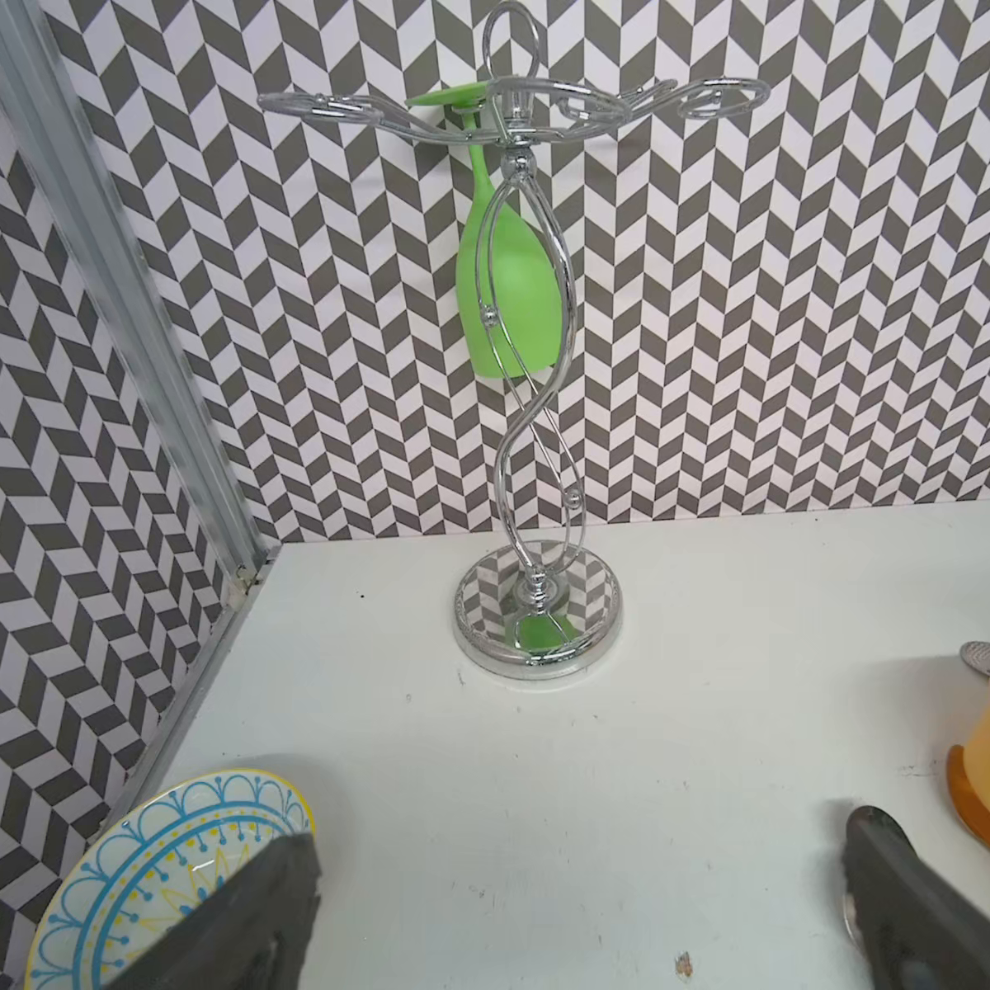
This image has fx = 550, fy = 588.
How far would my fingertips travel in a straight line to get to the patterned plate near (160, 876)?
around 12.7 in
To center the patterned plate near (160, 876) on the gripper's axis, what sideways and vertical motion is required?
8.4 in left and 8.0 in down
